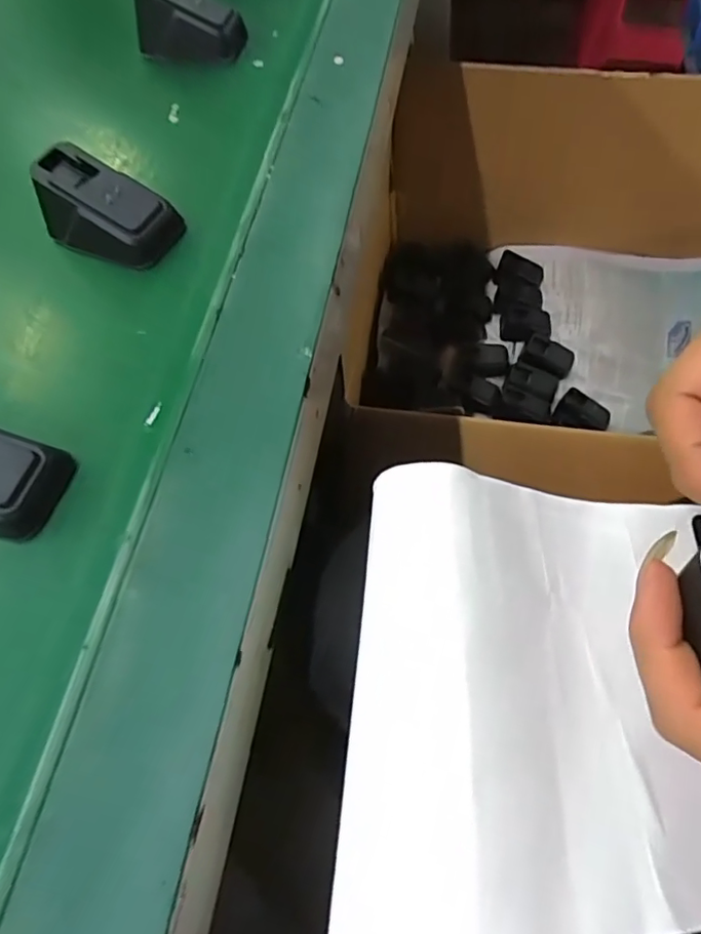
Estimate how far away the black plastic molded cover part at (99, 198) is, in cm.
30.8
